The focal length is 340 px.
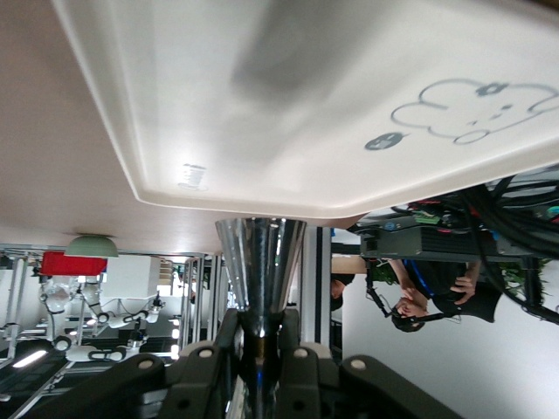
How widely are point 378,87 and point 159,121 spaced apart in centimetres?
10.8

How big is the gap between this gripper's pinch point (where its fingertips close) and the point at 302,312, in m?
0.34

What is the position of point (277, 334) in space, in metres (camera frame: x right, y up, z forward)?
(-0.002, -0.052, 0.143)

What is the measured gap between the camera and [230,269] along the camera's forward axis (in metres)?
0.15

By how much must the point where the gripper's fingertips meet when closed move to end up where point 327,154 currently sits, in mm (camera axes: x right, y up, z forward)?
(39, 99, 51)

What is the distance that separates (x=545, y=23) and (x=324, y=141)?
110 millimetres

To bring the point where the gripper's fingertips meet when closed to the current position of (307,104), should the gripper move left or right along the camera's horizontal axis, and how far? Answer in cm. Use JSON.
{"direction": "right", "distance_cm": 2.1}

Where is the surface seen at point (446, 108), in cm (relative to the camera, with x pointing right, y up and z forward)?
(7.4, 4.7, 15.0)

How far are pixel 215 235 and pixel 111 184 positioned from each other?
1.494ft

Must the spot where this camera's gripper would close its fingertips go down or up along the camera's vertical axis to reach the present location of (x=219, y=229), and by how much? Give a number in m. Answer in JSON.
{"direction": "up", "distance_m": 0.055}

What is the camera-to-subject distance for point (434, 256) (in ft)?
1.57

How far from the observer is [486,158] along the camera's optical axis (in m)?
0.21

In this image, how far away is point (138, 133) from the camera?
18.7 centimetres

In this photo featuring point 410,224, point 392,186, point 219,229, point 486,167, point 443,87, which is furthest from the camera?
point 410,224

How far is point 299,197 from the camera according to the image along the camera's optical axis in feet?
1.13

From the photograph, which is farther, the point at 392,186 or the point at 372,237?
the point at 372,237

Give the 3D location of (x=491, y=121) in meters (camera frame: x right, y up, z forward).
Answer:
(0.101, 0.044, 0.162)

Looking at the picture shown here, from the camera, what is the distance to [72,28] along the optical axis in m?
0.09

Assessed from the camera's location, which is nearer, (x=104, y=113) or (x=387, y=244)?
(x=104, y=113)

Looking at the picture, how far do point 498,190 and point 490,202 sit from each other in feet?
0.04

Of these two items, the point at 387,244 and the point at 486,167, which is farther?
the point at 387,244

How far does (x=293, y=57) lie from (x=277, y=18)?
19 millimetres

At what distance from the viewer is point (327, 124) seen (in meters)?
0.17

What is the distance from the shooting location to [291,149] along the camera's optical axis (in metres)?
0.21

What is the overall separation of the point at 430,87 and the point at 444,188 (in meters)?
0.13

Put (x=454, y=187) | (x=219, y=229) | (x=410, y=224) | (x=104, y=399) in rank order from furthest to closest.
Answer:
(x=410, y=224) → (x=454, y=187) → (x=219, y=229) → (x=104, y=399)

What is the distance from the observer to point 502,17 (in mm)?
96
